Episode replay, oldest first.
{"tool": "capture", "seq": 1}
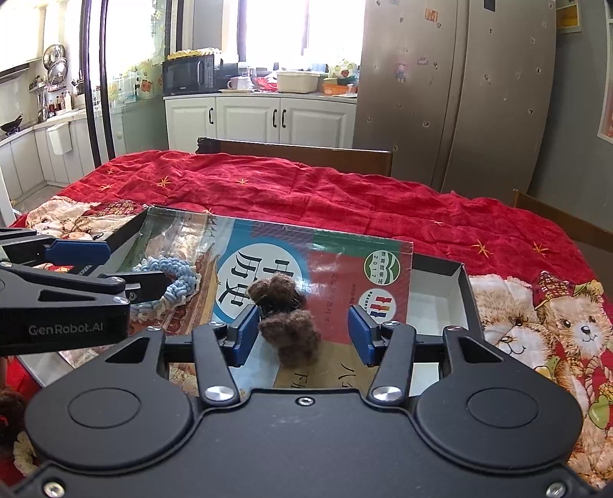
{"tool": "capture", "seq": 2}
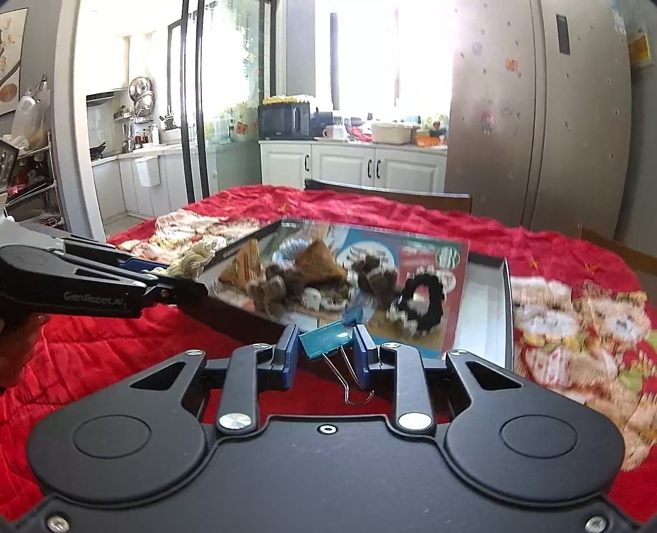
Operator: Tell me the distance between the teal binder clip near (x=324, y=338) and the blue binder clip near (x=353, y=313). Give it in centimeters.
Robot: 15 cm.
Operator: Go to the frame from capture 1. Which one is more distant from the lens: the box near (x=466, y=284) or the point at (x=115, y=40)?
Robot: The point at (x=115, y=40).
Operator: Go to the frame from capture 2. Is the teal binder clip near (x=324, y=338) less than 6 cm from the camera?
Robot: No.
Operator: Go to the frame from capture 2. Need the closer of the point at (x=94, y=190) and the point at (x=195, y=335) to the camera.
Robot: The point at (x=195, y=335).
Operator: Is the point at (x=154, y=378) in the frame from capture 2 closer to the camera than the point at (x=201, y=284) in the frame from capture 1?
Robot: Yes.
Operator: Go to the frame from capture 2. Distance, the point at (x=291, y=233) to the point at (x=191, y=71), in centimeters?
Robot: 176 cm.
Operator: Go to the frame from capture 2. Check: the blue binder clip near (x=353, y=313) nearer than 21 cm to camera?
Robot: No.
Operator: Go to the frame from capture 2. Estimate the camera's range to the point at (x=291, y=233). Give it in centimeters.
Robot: 42 cm.
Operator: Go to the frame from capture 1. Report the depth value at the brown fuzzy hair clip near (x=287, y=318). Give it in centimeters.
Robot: 16 cm.
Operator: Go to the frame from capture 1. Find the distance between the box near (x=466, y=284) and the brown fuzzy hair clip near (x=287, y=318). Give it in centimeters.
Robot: 15 cm.
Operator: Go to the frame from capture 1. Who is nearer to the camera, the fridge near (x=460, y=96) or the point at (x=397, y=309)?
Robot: The point at (x=397, y=309).
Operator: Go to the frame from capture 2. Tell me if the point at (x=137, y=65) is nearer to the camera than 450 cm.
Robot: Yes.
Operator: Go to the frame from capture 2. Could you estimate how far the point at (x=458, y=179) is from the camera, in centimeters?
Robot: 126 cm.
